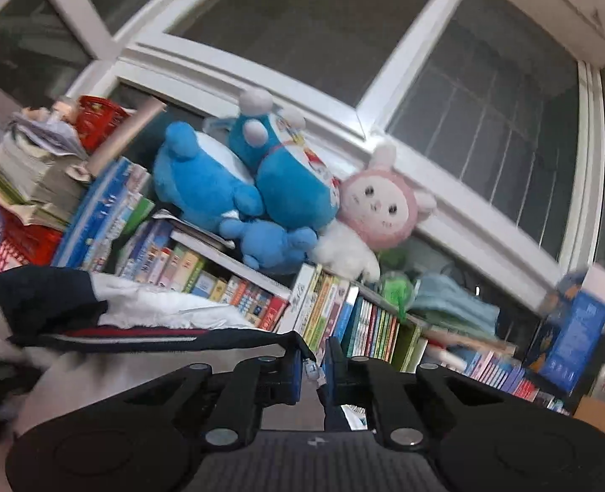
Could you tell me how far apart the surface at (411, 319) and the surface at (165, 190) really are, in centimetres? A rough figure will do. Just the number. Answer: 45
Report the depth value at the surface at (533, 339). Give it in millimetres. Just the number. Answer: 600
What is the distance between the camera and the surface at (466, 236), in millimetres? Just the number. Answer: 641
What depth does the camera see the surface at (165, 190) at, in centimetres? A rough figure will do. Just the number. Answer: 44
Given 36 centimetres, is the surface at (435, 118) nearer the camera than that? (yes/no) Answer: no
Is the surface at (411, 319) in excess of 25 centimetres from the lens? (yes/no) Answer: yes
